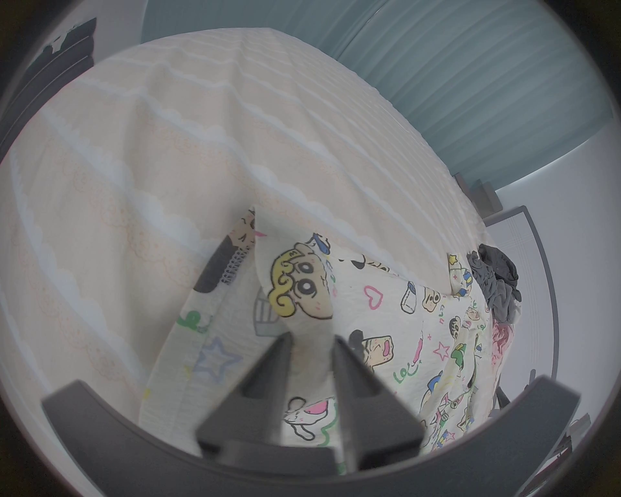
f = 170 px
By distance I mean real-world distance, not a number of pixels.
spatial distance the spot at 349,228 to the spot at 381,322 - 3.5 inches.
Euclidean distance the spot at 237,251 to the spot at 206,202 - 1.6 inches.
more distant of the spot at 246,165 / the spot at 206,202 - The spot at 246,165.
measured depth of the spot at 349,228 - 6.1 inches.
closest between the spot at 381,322 and the spot at 237,251 - The spot at 237,251.
camera depth of the spot at 394,157 - 11.7 inches.
range to the spot at 412,248 - 8.3 inches.
